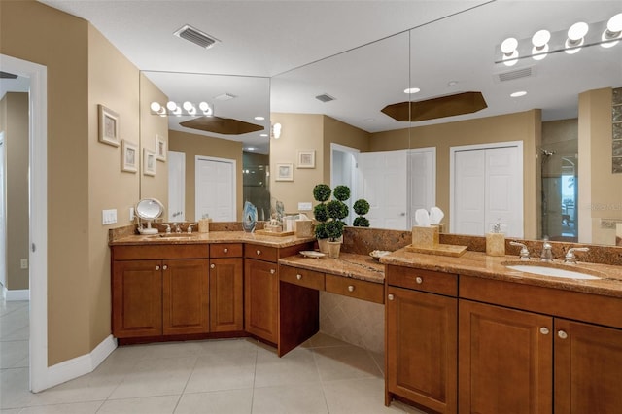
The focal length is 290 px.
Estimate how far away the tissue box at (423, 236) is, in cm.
202.1
